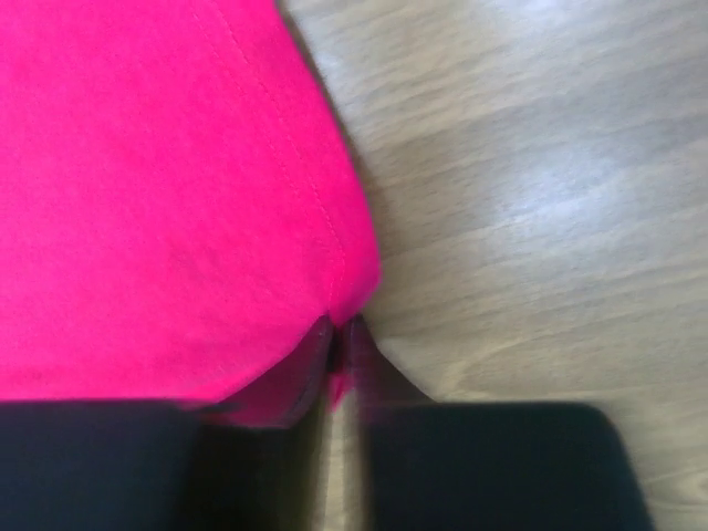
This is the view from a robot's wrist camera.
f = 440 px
(1) Please compute the straight-line distance between the spot at pixel (x=191, y=300) and the magenta-red t-shirt at pixel (x=166, y=200). [cm] No need to be exact. Use a full sentence. It may not be in the frame, in which case answer none.
Solution: Measured in 3D, the distance from the spot at pixel (x=191, y=300) to the magenta-red t-shirt at pixel (x=166, y=200) is 4 centimeters.
(2) Distance of the spot at pixel (x=33, y=231) from the lens? [cm] No need to be exact. Use a full sentence.
Solution: The spot at pixel (x=33, y=231) appears at a camera distance of 15 centimeters.
(3) How far off is the spot at pixel (x=363, y=281) from whoever took this picture? [cm] No need to be exact. Use a full sentence.
Solution: The z-distance from the camera to the spot at pixel (x=363, y=281) is 14 centimeters.
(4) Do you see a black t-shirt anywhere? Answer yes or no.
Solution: No.
